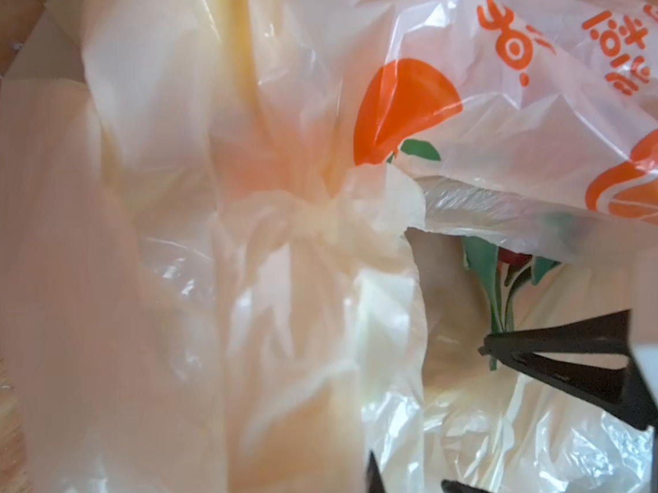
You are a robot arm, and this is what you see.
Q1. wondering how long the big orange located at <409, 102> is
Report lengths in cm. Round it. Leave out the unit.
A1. 4

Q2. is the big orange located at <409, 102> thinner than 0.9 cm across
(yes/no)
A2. No.

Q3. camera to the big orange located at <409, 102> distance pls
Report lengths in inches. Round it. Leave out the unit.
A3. 5

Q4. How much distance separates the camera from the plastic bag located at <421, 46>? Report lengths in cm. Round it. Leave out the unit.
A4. 13

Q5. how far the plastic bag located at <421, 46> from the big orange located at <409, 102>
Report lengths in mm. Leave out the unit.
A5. 19

